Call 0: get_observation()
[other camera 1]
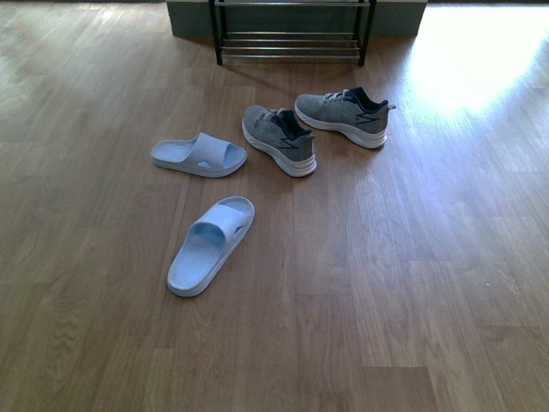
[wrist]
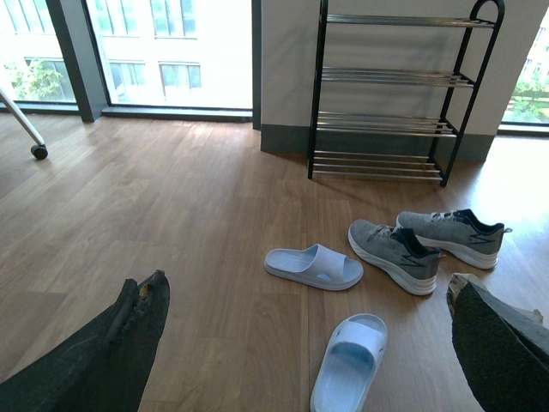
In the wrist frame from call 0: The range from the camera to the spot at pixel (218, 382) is 24.0 inches.
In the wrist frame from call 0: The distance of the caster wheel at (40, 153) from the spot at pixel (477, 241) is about 62.6 inches.
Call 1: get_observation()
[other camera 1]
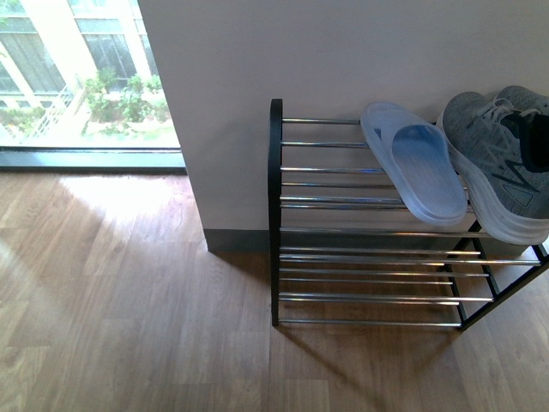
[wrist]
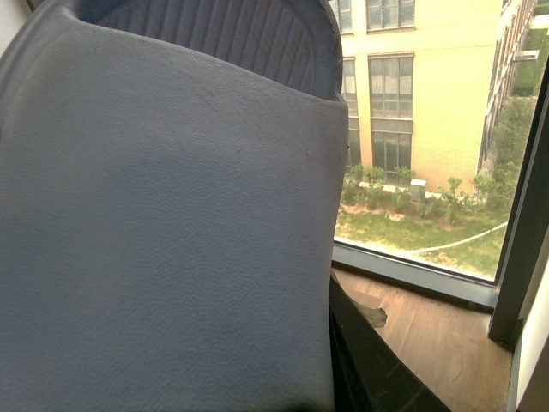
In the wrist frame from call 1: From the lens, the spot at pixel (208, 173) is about 2.6 inches away.
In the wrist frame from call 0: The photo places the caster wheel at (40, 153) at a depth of 54.8 inches.
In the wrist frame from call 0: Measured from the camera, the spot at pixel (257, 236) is 37.2 inches away.
